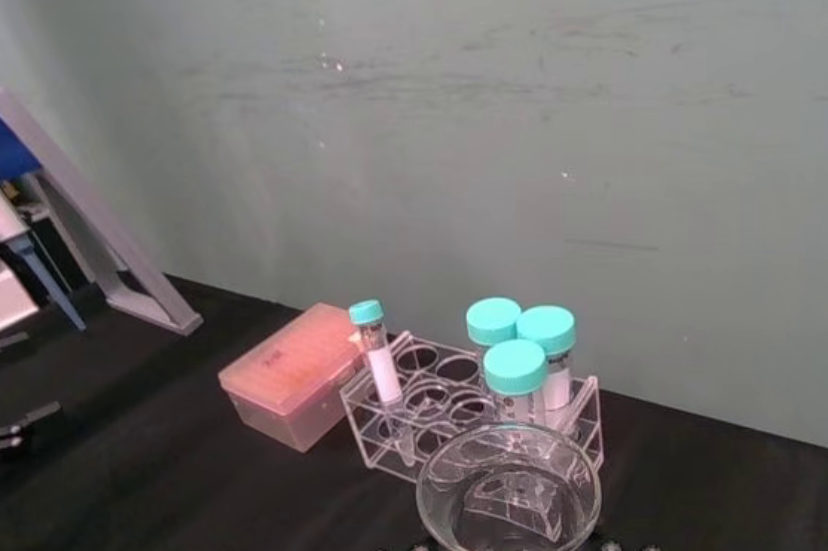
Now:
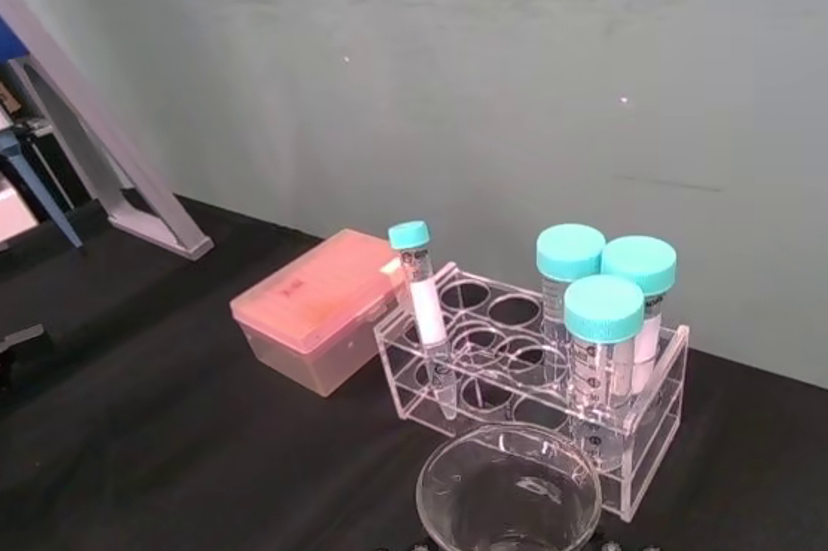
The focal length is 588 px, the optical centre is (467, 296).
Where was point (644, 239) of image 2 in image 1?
[550, 308]
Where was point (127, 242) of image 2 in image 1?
[124, 322]
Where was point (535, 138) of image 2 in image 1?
[492, 210]
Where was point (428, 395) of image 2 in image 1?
[391, 446]
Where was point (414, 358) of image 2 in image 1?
[375, 415]
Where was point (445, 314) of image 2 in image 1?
[400, 376]
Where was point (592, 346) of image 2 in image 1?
[507, 398]
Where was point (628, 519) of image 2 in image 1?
[556, 541]
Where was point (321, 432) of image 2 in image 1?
[300, 484]
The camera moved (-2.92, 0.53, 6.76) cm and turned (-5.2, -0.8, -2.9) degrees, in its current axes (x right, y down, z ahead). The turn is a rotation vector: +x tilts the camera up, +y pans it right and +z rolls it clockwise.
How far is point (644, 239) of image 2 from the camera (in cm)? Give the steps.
Match in image 1: (550, 308)
Lens distortion: small
With the camera's turn undone = (550, 308) rotated by (5.2, 0.8, 2.9) degrees = (559, 259)
Parallax in x = 559 − 644 = -85 px
Pixels from centre = 559 − 467 = 92 px
Depth = (focal length × move right − pixels from centre × move ahead) ÷ parallax = (588 × (-2.92) − 92 × 6.76) ÷ (-85) = (-1716.96 − 621.92) ÷ (-85) = -2338.88 ÷ (-85) = 27.5 cm
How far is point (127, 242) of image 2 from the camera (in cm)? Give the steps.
Match in image 1: (124, 322)
Lens distortion: small
With the camera's turn undone = (124, 322) rotated by (5.2, 0.8, 2.9) degrees = (135, 252)
Parallax in y = 252 − 242 = 10 px
Pixels from centre = 252 − 296 = -44 px
Depth = (focal length × move down − pixels from centre × move ahead) ÷ parallax = (588 × 0.53 − (-44) × 6.76) ÷ 10 = (311.64 − (-297.44)) ÷ 10 = 609.08 ÷ 10 = 60.9 cm
